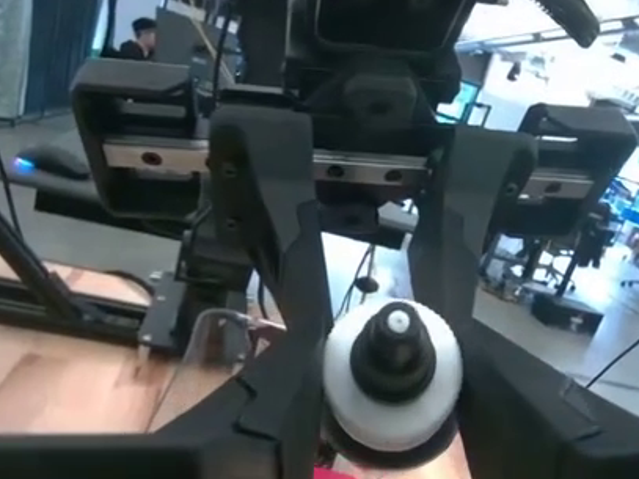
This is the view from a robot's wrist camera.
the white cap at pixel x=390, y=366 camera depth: 8.6 centimeters
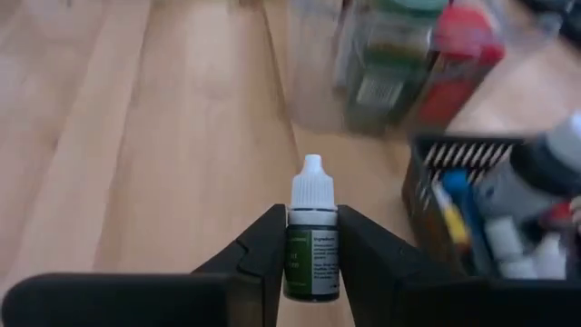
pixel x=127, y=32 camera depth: 32.1 centimeters
